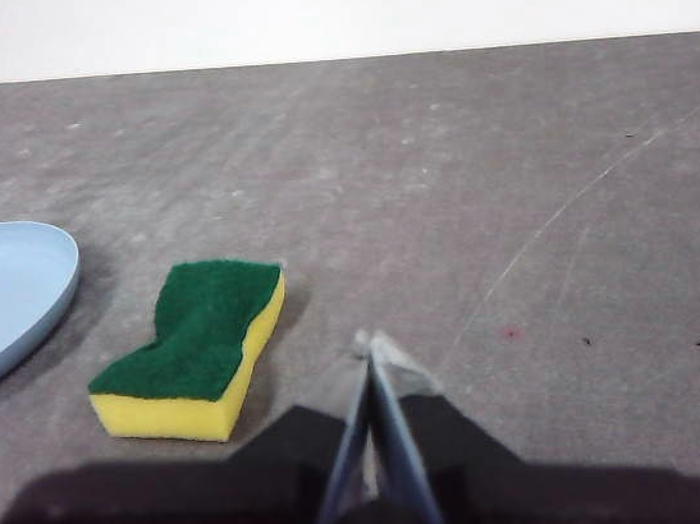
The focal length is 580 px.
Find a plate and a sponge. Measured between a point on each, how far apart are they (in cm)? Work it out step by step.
Plate: at (15, 276), depth ≈ 40.5 cm
Sponge: at (179, 387), depth ≈ 26.4 cm
Difference in the image plane ≈ 16.6 cm
Depth difference = 40.5 - 26.4 = 14.1 cm
Total distance = √(difference in the image plane² + depth difference²) = √(16.6² + 14.1²) = 21.8 cm
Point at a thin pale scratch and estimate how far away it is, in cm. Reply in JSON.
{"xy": [632, 152], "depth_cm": 45.3}
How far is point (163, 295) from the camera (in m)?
0.323
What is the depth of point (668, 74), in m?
0.583
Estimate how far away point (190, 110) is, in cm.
67.9
